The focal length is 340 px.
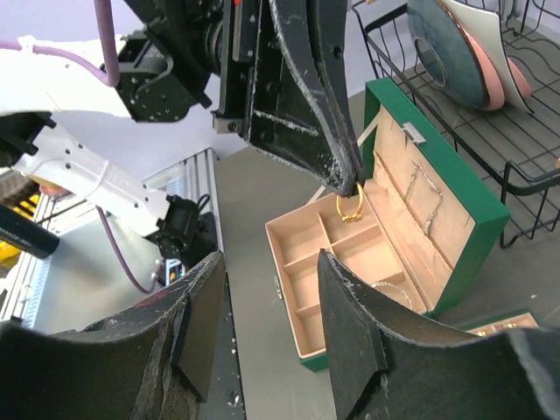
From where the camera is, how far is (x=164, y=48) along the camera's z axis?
267mm

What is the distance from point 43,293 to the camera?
783 mm

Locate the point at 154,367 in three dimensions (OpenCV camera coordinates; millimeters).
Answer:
(-23, 28, 62)

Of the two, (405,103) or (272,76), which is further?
(405,103)

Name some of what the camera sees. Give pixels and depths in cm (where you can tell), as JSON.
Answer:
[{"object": "open green box", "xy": [477, 229], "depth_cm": 27.4}, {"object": "fine chain", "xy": [437, 199]}]

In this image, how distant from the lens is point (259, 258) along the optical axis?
0.609 meters

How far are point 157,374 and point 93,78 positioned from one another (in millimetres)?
314

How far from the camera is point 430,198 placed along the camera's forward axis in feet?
1.223

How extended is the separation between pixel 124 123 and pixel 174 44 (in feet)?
1.832

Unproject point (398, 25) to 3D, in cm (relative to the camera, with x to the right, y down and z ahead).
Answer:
(21.9, -34.5, 62.6)

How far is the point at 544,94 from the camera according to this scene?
0.552m

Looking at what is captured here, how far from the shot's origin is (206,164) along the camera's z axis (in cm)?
81.3

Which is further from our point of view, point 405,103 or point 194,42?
point 405,103

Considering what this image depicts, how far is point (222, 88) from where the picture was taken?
0.214m

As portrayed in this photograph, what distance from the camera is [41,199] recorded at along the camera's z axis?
3.428ft

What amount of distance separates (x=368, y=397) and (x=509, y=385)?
43mm

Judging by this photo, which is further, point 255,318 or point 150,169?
point 150,169

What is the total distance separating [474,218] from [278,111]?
7.07 inches
